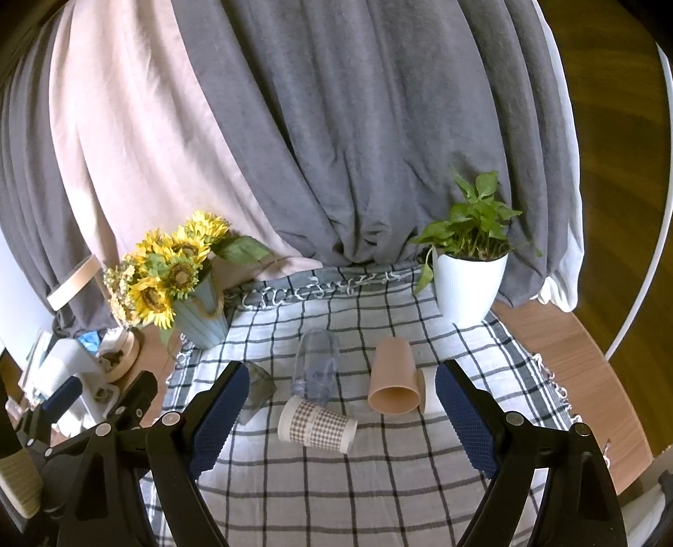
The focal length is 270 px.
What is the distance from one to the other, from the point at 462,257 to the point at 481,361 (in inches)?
7.11

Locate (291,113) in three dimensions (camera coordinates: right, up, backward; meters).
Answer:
(-0.081, 0.286, -0.414)

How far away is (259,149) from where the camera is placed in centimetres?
44.3

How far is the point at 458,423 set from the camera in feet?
0.259

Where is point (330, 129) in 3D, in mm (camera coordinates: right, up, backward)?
(-11, 267, -445)

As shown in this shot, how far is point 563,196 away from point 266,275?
2.213ft

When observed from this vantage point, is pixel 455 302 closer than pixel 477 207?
No

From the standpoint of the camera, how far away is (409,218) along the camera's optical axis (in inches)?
20.94

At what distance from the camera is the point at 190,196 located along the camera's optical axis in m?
0.507

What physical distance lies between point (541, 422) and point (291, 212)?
0.590 m

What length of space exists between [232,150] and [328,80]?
0.851ft

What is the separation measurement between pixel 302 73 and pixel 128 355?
2.442 ft

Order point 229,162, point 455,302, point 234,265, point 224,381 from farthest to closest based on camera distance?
point 234,265
point 229,162
point 455,302
point 224,381

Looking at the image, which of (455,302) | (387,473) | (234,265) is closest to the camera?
(387,473)

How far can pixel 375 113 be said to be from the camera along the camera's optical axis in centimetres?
38.2

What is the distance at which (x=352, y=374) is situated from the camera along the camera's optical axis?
1.409 ft

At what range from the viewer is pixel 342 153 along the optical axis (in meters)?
0.481

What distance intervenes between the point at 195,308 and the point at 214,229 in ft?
0.510

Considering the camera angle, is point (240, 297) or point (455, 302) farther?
point (240, 297)

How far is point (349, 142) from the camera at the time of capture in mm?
465

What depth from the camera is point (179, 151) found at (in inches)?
16.84

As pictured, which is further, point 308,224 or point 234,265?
point 234,265

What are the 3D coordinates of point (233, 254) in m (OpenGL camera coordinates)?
(-0.206, 0.040, -0.509)
